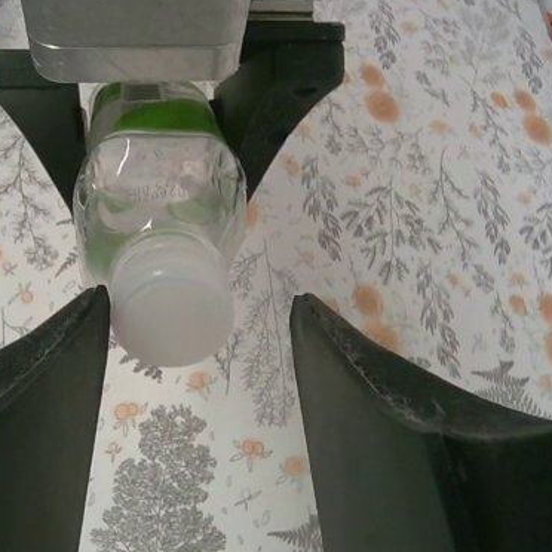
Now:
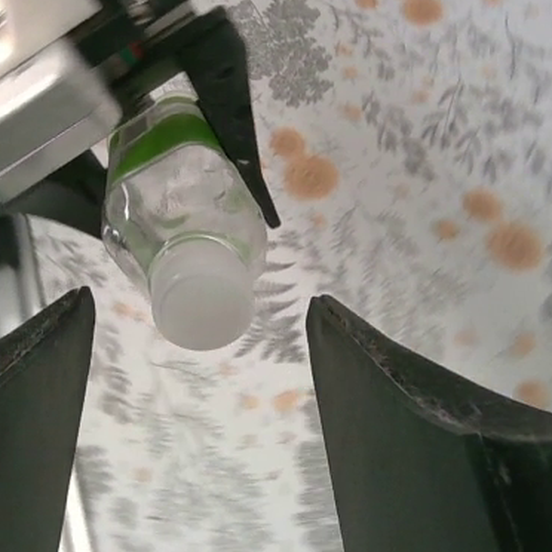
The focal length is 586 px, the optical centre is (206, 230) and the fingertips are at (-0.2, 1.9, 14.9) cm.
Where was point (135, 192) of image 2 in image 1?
[138, 156]
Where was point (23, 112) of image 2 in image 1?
out of view
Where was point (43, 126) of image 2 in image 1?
[169, 27]
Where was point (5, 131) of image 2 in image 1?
[128, 2]
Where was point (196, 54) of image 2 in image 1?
[297, 56]
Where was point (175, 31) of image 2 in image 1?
[292, 21]
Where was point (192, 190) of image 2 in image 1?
[198, 185]
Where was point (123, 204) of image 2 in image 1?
[118, 162]
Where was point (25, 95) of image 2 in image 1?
out of view
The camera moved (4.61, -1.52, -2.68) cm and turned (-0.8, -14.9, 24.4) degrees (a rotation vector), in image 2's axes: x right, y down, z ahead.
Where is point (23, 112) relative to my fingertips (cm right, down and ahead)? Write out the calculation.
Match in image 1: out of view, so can't triangulate
Depth by eye ≈ 13.3 cm
Right of the camera = (x - centre x) * depth / focal length = (23 - 206) * 13.3 / 586 = -4.2 cm
Down from the camera = (y - centre y) * depth / focal length = (112 - 230) * 13.3 / 586 = -2.7 cm
Offset = (right, down, depth) - fingertips = (-4.2, -2.7, 13.3) - (-0.2, 1.9, 14.9) = (-4.0, -4.6, -1.6) cm
Would the fingertips close on that exact spot? no
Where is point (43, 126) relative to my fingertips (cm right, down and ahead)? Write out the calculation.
Match in image 1: (169, 27)
Lens distortion: small
Corrected for the turn = (169, 27) rotated by (0.8, 14.9, -24.4) degrees = (235, 20)
Disparity in x = 235 - 43 = 192 px
Pixels from centre = 235 - 206 = 29 px
Depth = (focal length * move right - pixels from centre * move ahead) / disparity = (586 * 4.61 - 29 * (-2.68)) / 192 = (2701.46 - (-77.72)) / 192 = 2779.18 / 192 = 14.5 cm
Right of the camera = (x - centre x) * depth / focal length = (43 - 206) * 14.5 / 586 = -4.0 cm
Down from the camera = (y - centre y) * depth / focal length = (126 - 230) * 14.5 / 586 = -2.6 cm
Offset = (right, down, depth) - fingertips = (-4.0, -2.6, 14.5) - (-0.2, 1.9, 14.9) = (-3.8, -4.5, -0.4) cm
Would the fingertips close on that exact spot? no
